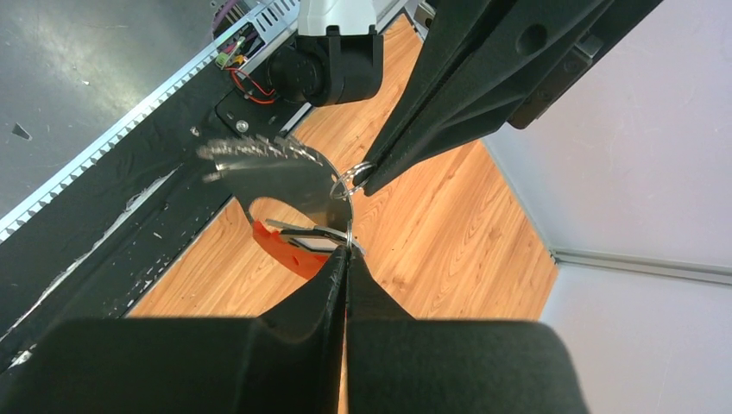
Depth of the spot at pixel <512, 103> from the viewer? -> 16 cm
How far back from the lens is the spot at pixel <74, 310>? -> 34 cm
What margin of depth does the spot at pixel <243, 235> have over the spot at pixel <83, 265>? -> 9 cm
